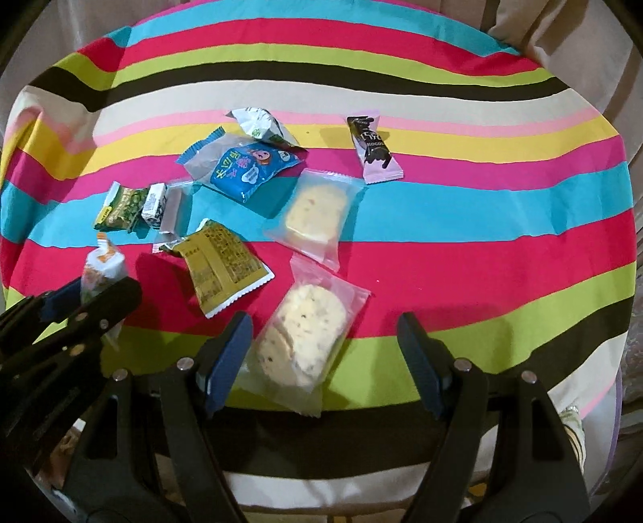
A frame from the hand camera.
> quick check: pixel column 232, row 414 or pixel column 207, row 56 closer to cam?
It looks like pixel column 232, row 414 is nearer.
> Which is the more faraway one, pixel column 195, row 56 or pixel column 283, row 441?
I'd go with pixel column 195, row 56.
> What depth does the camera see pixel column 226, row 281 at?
Maybe 13.5 centimetres.
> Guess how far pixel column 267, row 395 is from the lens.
Roughly 11.0 centimetres from the viewpoint.
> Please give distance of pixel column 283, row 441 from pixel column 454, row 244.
Around 18.4 centimetres.
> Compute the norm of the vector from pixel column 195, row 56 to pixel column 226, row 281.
35.4 centimetres or so.
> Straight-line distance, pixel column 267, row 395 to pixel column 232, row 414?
~2.9 centimetres
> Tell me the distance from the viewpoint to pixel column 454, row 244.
18.0 centimetres or so.
